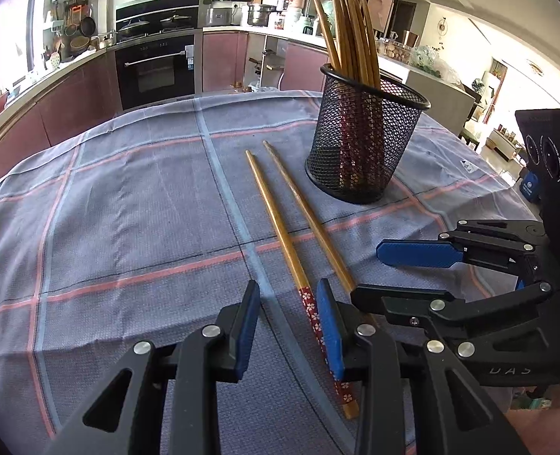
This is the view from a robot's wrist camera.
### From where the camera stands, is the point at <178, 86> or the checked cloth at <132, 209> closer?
The checked cloth at <132, 209> is closer.

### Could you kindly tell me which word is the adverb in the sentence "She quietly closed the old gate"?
Quietly.

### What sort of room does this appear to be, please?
A kitchen.

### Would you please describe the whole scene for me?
Two long, thin sticks lie on a dark blue-grey cloth with red and light blue stripes, next to a black mesh holder containing more sticks. Black gripper parts with blue details reach in from the right and the bottom. Kitchen cabinets and an oven can be seen in the background.

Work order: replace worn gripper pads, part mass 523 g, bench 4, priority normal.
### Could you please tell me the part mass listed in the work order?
523 g

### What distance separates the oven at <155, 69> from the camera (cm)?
154.4 cm from the camera.

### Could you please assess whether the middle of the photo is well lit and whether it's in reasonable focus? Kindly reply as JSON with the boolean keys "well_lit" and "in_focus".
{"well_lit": true, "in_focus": true}

